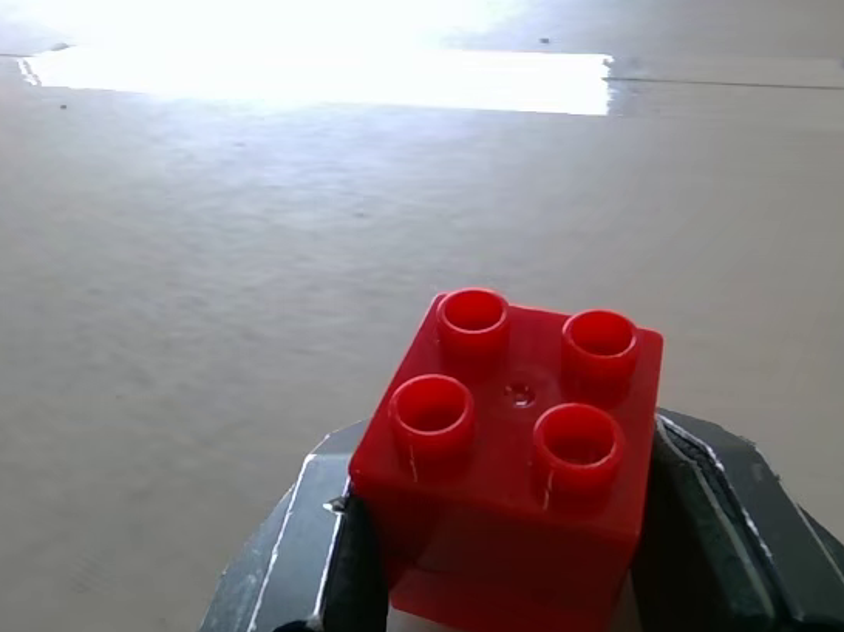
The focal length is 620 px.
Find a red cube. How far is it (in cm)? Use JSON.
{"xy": [498, 470], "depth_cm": 6.9}
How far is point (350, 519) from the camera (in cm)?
6.8
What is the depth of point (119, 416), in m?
0.124
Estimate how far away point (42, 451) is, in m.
0.119
